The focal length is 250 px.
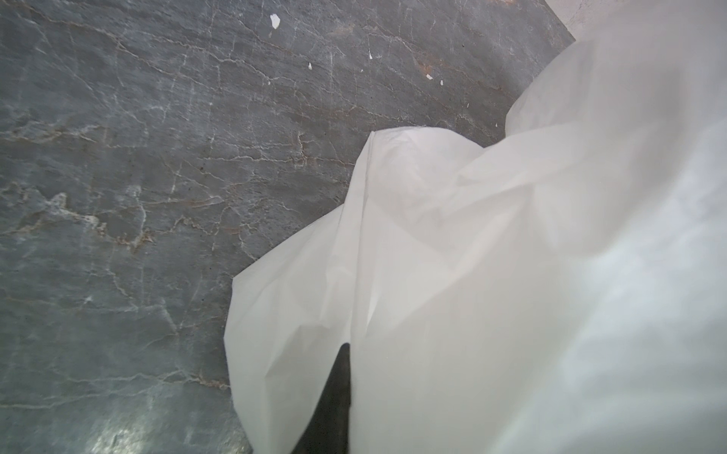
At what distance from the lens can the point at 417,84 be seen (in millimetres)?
215

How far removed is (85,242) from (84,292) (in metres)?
0.020

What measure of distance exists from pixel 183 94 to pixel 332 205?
0.098 meters

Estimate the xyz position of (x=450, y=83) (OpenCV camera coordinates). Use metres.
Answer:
(0.080, -0.114, 0.235)

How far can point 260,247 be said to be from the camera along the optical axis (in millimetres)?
140

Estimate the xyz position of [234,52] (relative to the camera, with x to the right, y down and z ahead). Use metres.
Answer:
(-0.078, -0.093, 0.153)

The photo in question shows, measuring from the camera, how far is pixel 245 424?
0.114m

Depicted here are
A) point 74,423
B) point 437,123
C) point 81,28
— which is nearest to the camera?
point 74,423

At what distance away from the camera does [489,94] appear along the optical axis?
25.9 centimetres

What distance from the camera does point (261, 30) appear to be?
0.163 m

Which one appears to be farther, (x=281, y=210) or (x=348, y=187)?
(x=348, y=187)

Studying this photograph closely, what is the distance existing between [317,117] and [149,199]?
10.2 cm

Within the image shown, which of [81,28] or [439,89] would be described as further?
[439,89]

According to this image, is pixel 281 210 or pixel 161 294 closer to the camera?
pixel 161 294

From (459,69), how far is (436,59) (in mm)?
29

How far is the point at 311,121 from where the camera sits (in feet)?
0.548

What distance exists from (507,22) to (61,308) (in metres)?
0.436

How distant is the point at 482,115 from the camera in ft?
0.811

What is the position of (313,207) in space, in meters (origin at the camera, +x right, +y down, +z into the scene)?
(-0.030, -0.006, 0.157)

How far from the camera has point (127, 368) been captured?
108 millimetres

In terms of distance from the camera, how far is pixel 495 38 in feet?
0.932

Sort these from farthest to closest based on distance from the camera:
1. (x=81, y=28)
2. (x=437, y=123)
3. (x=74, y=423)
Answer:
(x=437, y=123) > (x=81, y=28) > (x=74, y=423)

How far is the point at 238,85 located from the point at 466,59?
217 millimetres
